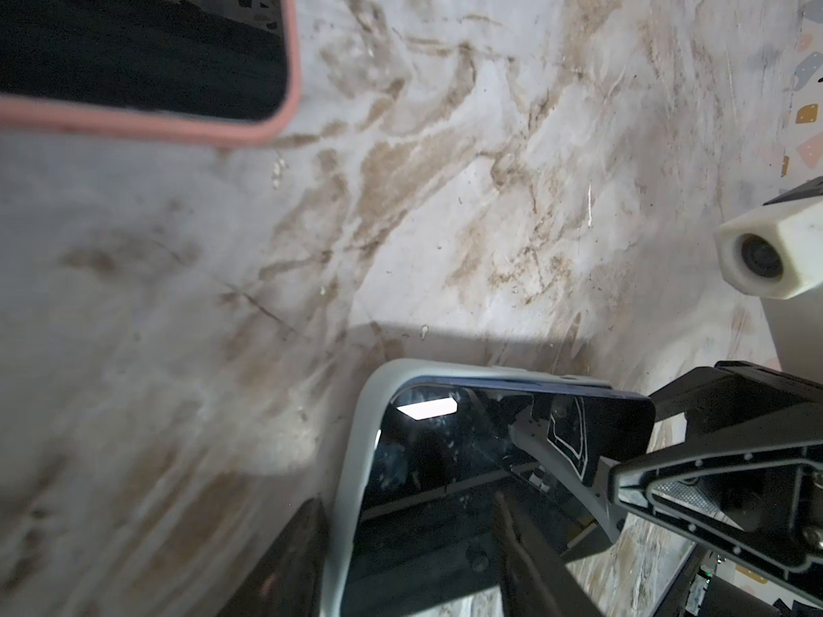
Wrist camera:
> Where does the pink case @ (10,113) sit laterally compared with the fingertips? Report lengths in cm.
From here, 5.6 cm left.
